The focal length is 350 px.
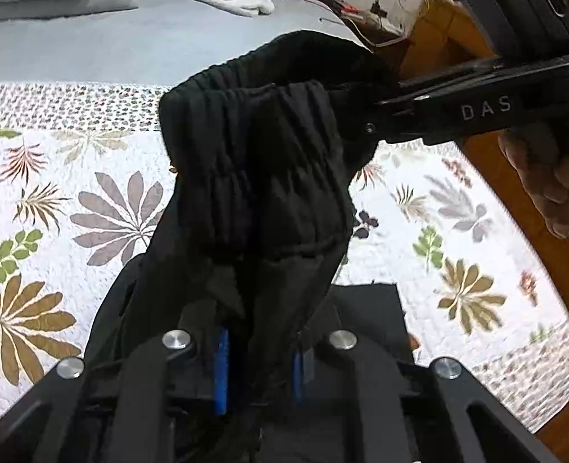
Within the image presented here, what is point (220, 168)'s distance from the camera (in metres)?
0.098

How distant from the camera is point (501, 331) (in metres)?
0.436

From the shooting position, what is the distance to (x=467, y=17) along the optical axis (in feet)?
5.060

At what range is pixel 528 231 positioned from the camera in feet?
4.413

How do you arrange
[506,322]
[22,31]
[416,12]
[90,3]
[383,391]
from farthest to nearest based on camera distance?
[416,12] > [90,3] > [22,31] > [506,322] > [383,391]

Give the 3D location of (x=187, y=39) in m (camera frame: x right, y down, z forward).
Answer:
(-0.268, -0.534, 0.829)

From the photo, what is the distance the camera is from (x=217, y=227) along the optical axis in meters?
0.104

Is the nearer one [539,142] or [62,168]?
[539,142]

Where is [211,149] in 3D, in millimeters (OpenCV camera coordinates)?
(-21, -24, 97)

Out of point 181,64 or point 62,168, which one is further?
point 181,64

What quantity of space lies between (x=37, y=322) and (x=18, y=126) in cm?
39.6

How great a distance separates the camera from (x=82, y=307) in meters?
0.324

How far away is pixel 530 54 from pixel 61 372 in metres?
0.207

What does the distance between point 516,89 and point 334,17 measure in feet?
5.384

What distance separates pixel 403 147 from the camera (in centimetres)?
71.1

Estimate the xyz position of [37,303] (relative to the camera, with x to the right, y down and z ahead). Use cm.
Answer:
(-27.0, 8.9, 30.5)

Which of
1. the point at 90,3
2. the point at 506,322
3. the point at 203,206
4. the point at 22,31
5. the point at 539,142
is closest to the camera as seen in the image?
the point at 203,206

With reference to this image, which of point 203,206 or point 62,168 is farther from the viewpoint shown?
point 62,168

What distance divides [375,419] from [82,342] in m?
0.341

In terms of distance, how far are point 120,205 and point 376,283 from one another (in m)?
0.365

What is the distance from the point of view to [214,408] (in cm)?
6.9

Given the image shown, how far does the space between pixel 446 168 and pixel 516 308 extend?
1.175ft

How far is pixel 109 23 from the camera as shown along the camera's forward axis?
79.9cm
